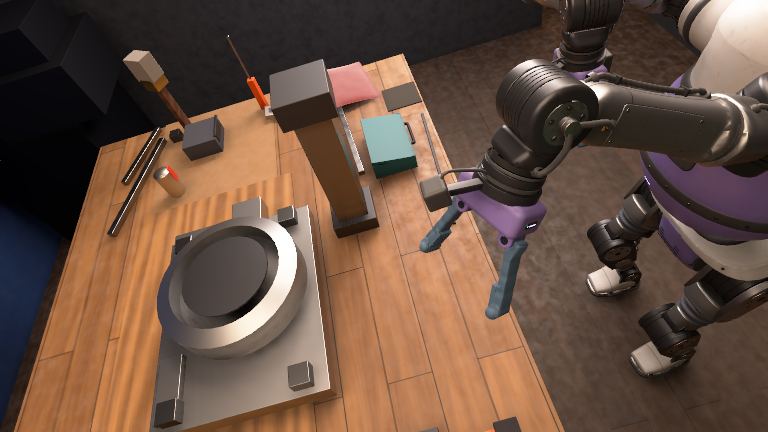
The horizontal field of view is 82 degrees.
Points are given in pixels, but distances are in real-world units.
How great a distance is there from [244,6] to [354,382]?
7.476 feet

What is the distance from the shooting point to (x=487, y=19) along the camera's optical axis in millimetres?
2875

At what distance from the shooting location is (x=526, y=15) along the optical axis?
290.9 centimetres

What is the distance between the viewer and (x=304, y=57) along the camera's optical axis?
282.1cm

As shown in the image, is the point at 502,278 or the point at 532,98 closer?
the point at 532,98

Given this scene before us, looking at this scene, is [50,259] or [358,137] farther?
[50,259]

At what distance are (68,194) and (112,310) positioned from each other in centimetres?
145.3

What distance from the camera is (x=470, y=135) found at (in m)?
2.51

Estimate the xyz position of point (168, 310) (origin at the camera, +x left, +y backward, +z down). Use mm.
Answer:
(533, -1088, 234)

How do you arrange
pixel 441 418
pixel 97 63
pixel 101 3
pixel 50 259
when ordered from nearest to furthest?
pixel 441 418 < pixel 97 63 < pixel 101 3 < pixel 50 259

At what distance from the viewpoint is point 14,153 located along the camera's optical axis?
2.15m

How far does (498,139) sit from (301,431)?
0.86 metres

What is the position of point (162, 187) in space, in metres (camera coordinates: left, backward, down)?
(0.768, -1.525, -0.099)

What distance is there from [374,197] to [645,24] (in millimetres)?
2457

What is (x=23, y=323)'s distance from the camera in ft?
7.51

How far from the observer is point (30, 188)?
91.46 inches

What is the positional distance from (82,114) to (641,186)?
2386 millimetres

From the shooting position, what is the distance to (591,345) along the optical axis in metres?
1.71

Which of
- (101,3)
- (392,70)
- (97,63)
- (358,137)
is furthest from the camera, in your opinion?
(101,3)

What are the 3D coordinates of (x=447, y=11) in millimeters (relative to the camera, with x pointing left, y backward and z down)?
(-401, -2778, -1291)

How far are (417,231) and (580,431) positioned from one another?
964 millimetres

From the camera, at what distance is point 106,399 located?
1163 millimetres

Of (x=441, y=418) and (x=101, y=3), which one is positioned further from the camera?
(x=101, y=3)
